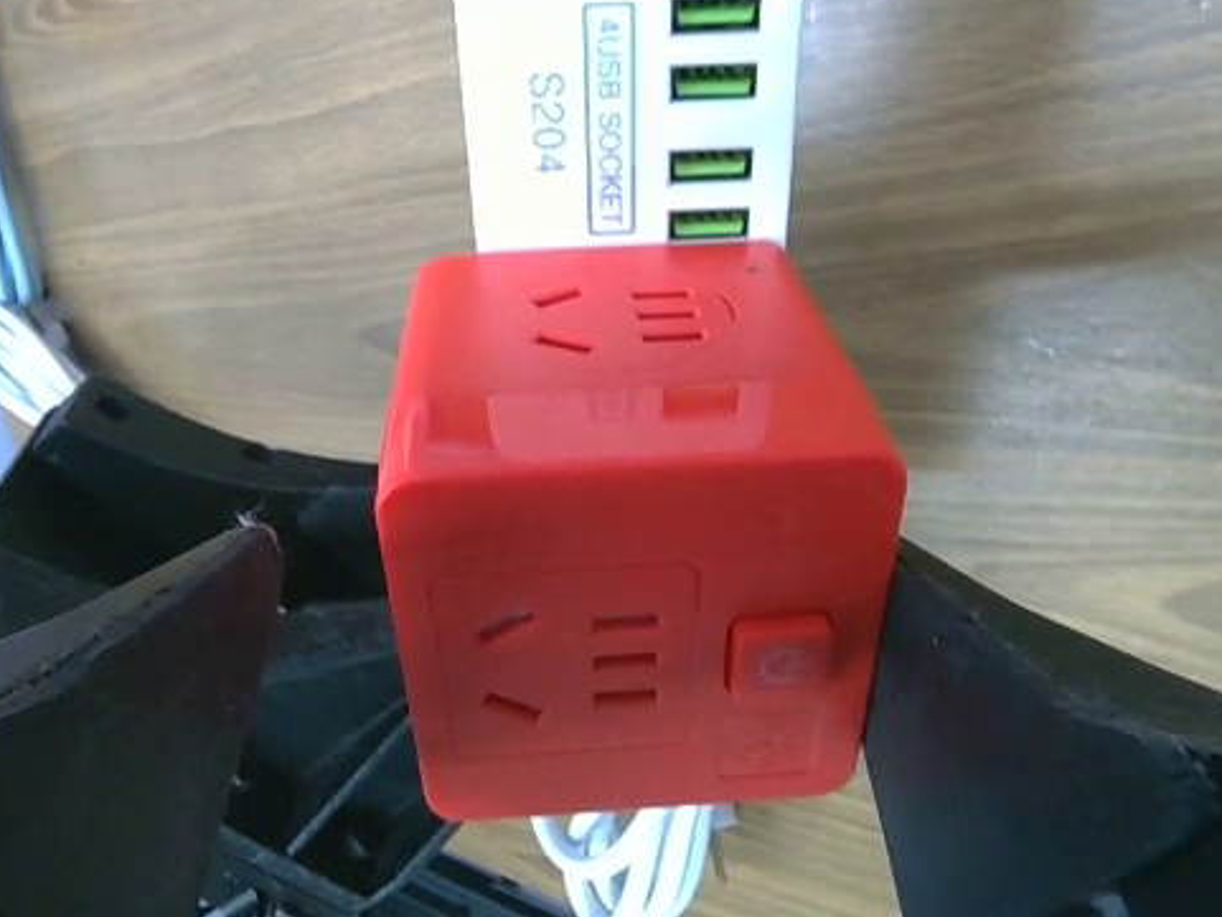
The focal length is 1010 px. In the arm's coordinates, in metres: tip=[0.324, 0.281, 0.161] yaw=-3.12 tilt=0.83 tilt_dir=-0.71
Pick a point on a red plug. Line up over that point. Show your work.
Red plug: pixel (641, 473)
Where the gripper would land: (902, 346)
Offset right in the picture ≈ 0.032 m (as if seen from straight overhead; perspective puts the point's pixel left of the landing spot)
Offset up in the picture ≈ 0.026 m (as if seen from straight overhead; perspective puts the point's pixel below the landing spot)
Picture right, in the arm's axes = (cos(yaw), sin(yaw)) = (cos(-3.12), sin(-3.12)) = (-1.000, -0.022)
Picture up, in the arm's axes = (-sin(yaw), cos(yaw)) = (0.022, -1.000)
Move = offset right × picture right + offset up × picture up = 0.032 × (-1.000, -0.022) + 0.026 × (0.022, -1.000) = (-0.031, -0.027) m
New position = tip + move = (0.324, 0.281) + (-0.031, -0.027) = (0.293, 0.254) m
Length of the move = √((-0.031)² + (-0.027)²) = 0.041 m
Already lined up (within 0.02 m)? 0.041 ≥ 0.02, so no
